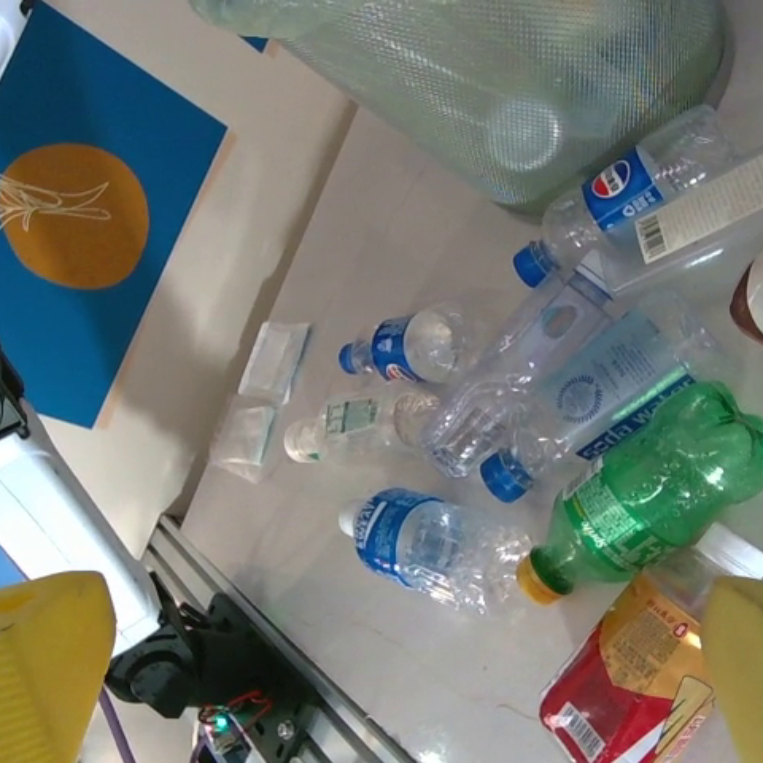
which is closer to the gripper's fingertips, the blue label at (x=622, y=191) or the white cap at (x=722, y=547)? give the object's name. the white cap
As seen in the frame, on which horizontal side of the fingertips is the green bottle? right
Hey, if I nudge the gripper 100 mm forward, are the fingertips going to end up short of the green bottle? yes
